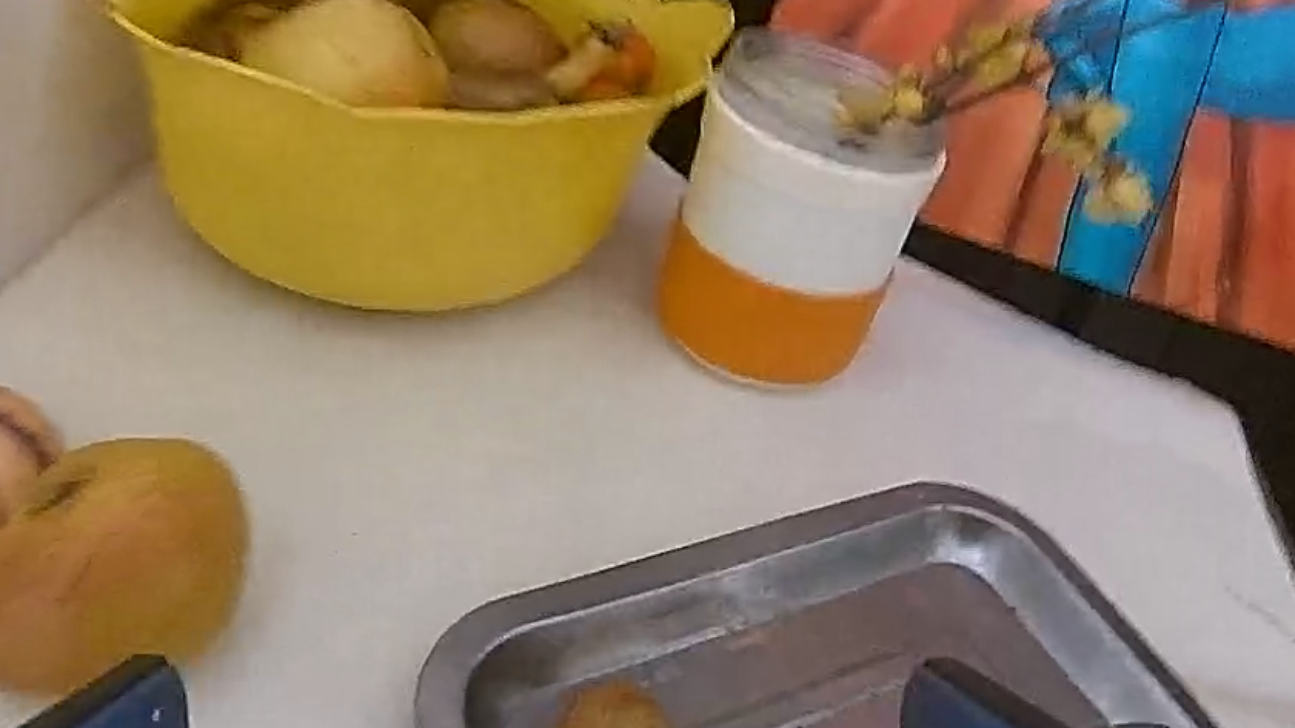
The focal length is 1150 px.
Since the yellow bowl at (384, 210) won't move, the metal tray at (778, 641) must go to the left in the image to meet it.
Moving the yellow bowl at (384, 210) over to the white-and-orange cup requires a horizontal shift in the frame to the right.
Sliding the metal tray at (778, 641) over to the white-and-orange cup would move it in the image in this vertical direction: up.
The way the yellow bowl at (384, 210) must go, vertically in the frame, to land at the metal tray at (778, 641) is down.
